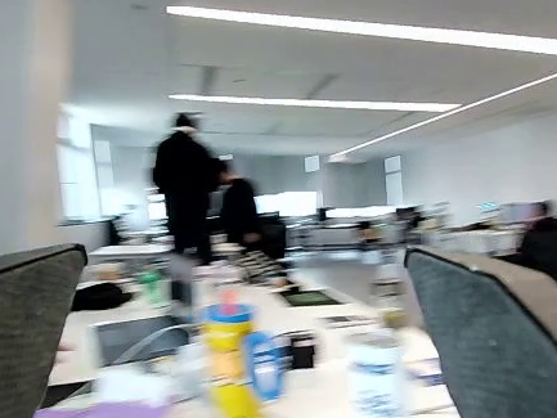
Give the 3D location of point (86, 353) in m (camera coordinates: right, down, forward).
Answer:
(-0.490, 0.369, 0.938)

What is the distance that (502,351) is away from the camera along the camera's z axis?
6.5 centimetres

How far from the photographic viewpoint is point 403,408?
1.800ft

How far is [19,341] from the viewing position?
0.064 meters

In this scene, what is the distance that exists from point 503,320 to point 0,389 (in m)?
0.082

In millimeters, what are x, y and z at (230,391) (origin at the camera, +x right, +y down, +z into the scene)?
(-70, 271, 559)

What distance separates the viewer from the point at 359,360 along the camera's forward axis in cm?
55.0

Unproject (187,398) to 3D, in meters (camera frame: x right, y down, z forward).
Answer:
(-0.175, 0.363, 0.716)

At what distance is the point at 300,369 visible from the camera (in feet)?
2.819

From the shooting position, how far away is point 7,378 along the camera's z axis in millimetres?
60

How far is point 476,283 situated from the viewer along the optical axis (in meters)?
0.071

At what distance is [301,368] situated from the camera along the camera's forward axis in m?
0.863

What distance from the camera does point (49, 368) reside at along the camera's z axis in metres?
0.073

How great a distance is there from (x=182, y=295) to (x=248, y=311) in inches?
21.68
